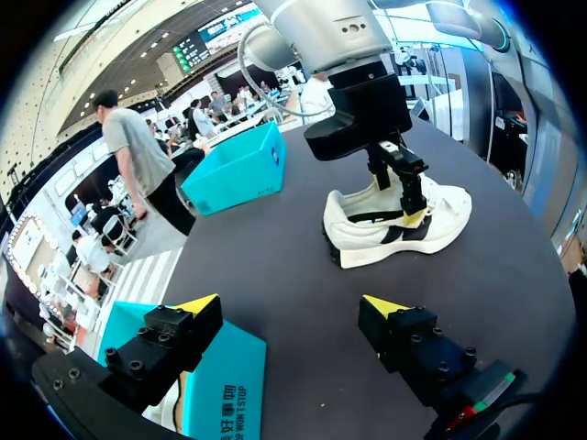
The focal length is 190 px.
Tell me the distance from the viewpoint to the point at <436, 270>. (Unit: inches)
Depth: 9.4 inches.

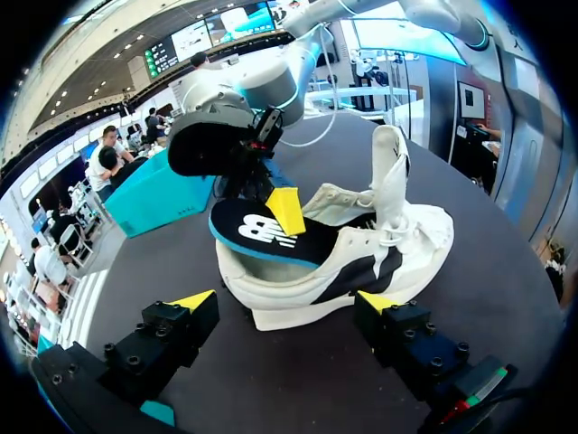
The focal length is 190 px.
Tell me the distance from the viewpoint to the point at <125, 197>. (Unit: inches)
Depth: 14.0 inches.

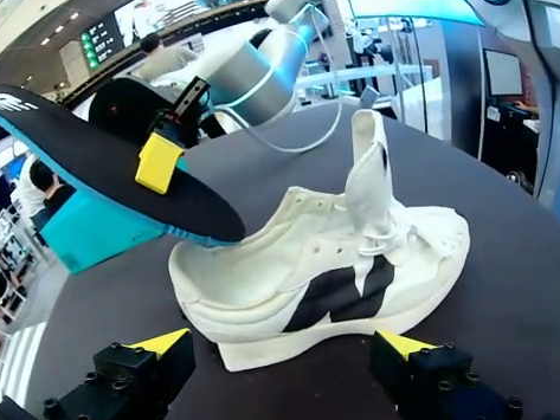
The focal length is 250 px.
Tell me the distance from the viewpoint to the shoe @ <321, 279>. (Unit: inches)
Depth: 6.4 inches.

